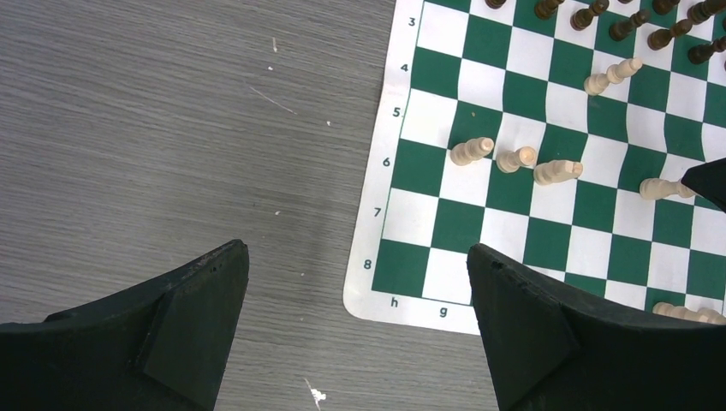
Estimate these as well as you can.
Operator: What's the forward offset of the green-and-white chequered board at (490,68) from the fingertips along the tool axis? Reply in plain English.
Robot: Counting only the direction the gripper points, the green-and-white chequered board at (490,68) is ahead of the jaw tips by 183 millimetres.
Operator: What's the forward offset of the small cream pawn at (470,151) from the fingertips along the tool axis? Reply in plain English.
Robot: Counting only the direction the gripper points, the small cream pawn at (470,151) is ahead of the jaw tips by 107 millimetres.
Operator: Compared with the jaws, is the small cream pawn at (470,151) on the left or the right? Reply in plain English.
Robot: Aligning the TCP with the small cream pawn at (470,151) requires a shift to the right.
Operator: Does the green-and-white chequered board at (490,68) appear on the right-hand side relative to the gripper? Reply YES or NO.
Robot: YES.
